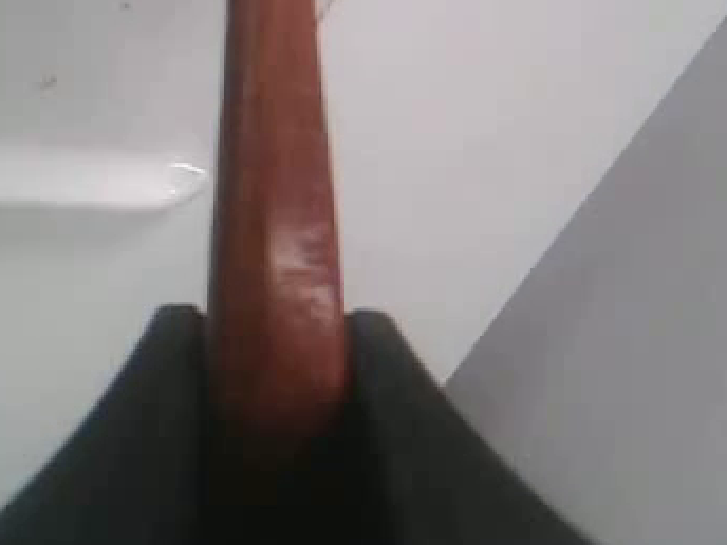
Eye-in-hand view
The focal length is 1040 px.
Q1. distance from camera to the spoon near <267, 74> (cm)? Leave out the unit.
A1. 10

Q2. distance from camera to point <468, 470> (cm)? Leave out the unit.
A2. 9

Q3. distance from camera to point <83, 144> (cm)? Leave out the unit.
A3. 32

